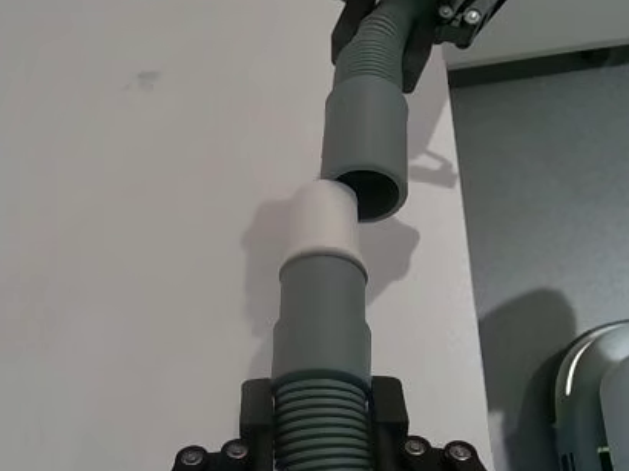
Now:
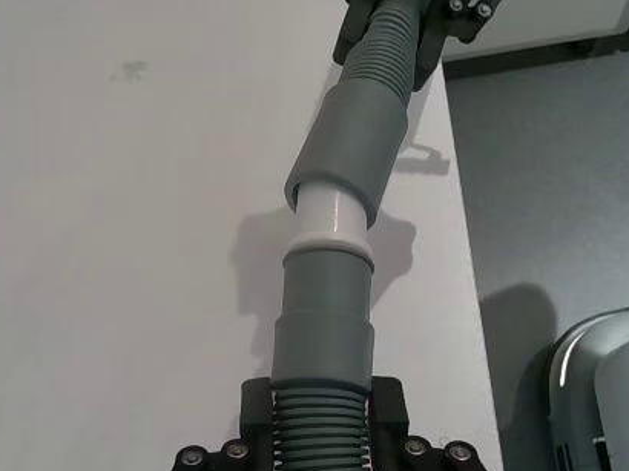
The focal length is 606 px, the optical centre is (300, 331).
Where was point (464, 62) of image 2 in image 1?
[474, 69]
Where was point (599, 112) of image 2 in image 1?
[612, 122]
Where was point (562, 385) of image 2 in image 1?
[568, 394]
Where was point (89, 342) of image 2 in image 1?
[98, 344]
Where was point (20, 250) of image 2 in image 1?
[34, 253]
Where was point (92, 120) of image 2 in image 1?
[106, 128]
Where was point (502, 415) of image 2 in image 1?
[507, 422]
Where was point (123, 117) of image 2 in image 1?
[136, 125]
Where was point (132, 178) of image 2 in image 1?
[143, 185]
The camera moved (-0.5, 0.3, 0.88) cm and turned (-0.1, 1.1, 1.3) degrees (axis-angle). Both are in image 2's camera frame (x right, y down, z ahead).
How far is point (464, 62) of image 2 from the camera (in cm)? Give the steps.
Same point in image 1: (474, 69)
Lens distortion: small
Corrected for the turn = (474, 69) rotated by (0.1, -1.1, -1.3) degrees = (456, 65)
Disparity in x = 456 − 464 = -8 px, too small to triangulate
Depth by eye ≈ 117.6 cm
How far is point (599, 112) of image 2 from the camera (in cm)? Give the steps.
Same point in image 1: (612, 122)
Lens distortion: small
Corrected for the turn = (612, 122) rotated by (0.1, -1.1, -1.3) degrees = (593, 116)
Disparity in x = 593 − 599 = -6 px, too small to triangulate
Depth by eye ≈ 111.1 cm
